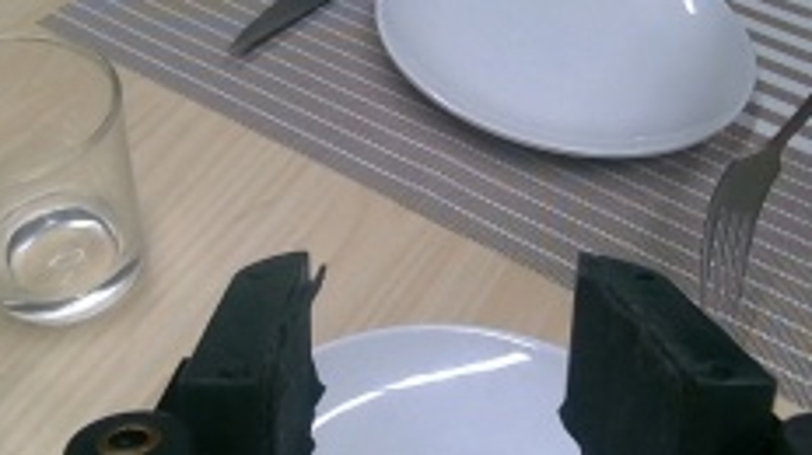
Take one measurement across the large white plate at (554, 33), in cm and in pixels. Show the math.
Real span ≈ 19.7 cm
Edges: (380, 20), (752, 62)
Span in the image = √((752 − 380)² + (62 − 20)²) = 374 px
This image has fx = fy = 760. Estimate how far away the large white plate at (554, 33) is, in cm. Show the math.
Distance from the camera = focal length × real span ÷ span in the image = 760 × 19.7 ÷ 374 = 40.0 cm
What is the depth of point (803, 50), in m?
0.437
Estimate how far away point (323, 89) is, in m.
0.386
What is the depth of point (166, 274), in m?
0.311
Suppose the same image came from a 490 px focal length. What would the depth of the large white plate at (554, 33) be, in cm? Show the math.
Distance from the camera = focal length × real span ÷ span in the image = 490 × 19.7 ÷ 374 = 25.8 cm
